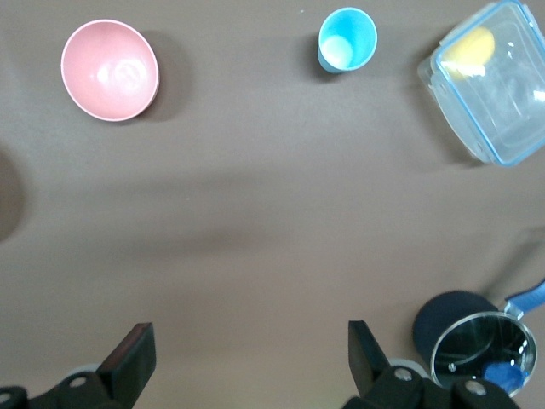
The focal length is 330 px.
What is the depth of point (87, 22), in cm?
49.3
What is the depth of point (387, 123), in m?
0.527
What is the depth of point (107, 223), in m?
0.558
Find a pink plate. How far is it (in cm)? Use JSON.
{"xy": [108, 63], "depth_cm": 49.3}
